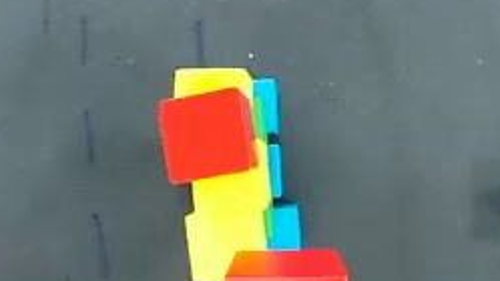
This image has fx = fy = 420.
Judging by the image, how wide do you think the red cube at (205, 127) is in inches?
Answer:
1.3in
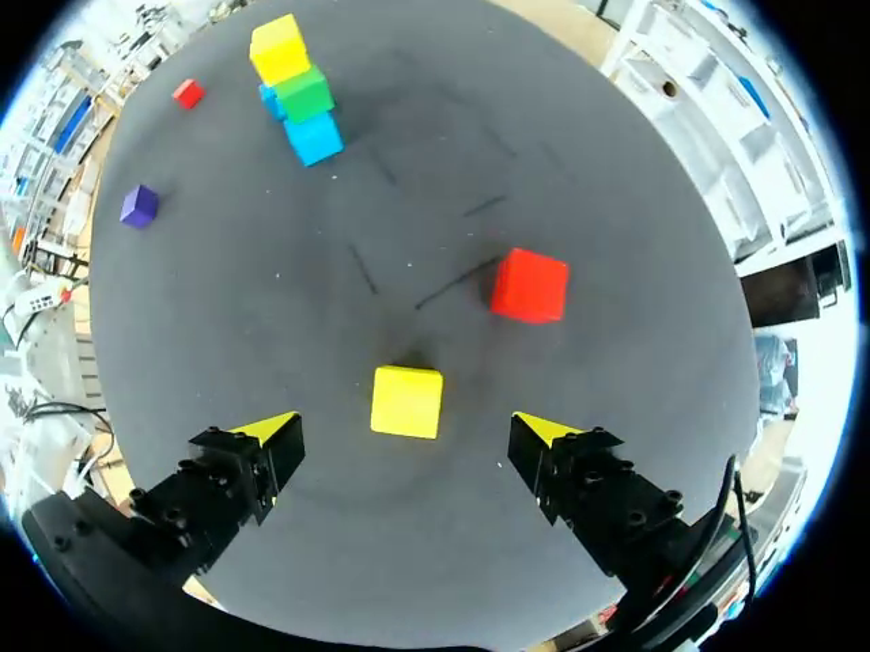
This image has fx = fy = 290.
Judging by the image, how wide do you think the yellow cube at (405, 404) is in inches?
Answer:
1.2in
